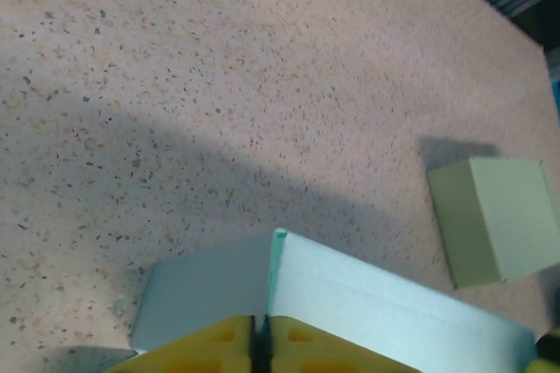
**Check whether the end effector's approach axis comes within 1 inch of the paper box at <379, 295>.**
No.

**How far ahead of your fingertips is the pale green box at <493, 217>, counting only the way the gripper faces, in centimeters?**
About 19.7 centimeters.

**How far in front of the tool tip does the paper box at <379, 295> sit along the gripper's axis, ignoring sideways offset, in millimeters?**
The paper box at <379, 295>: 25 millimeters.

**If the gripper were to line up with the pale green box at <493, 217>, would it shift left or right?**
Looks like right.

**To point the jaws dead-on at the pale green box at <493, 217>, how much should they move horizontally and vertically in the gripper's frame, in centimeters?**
The gripper should go 18.9 centimeters to the right and 7.6 centimeters down.

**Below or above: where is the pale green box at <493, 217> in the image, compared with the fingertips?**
In the image, the pale green box at <493, 217> is above the fingertips.

